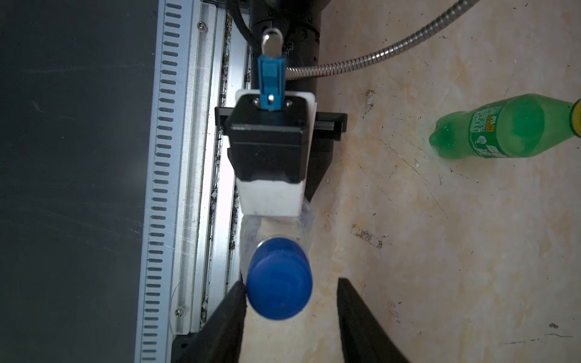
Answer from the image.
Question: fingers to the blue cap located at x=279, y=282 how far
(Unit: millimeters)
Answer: 10 millimetres

